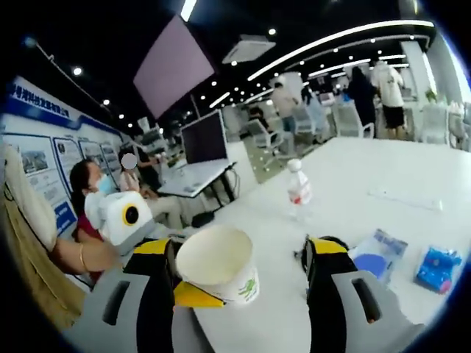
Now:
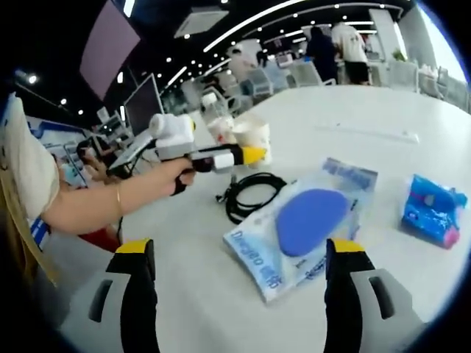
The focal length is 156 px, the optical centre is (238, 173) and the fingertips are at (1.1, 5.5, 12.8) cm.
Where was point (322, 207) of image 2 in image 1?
[371, 267]
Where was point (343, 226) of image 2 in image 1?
[379, 279]
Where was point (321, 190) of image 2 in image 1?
[371, 255]
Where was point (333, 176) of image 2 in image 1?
[380, 243]
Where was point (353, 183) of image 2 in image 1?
[391, 250]
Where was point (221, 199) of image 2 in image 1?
[298, 255]
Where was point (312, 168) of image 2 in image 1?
[365, 235]
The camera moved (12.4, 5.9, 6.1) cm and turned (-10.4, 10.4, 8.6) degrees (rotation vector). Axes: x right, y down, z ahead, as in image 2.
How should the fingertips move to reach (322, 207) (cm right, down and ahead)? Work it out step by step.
In image 1: (371, 267)
Lens distortion: too large to triangulate
Estimated depth: about 17.8 cm
Right of the camera: about 10.9 cm
Down from the camera: about 4.3 cm
Offset = (right, down, depth) - fingertips = (10.9, 4.3, 17.8) - (1.1, 5.5, 12.8) = (9.8, -1.2, 5.0) cm
Between the fingers? no
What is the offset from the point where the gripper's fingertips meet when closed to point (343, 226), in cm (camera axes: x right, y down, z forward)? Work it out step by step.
In image 1: (379, 279)
Lens distortion: too large to triangulate
Estimated depth: about 14.9 cm
Right of the camera: about 12.6 cm
Down from the camera: about 6.3 cm
Offset = (right, down, depth) - fingertips = (12.6, 6.3, 14.9) - (1.1, 5.5, 12.8) = (11.5, 0.8, 2.1) cm
Between the fingers? no
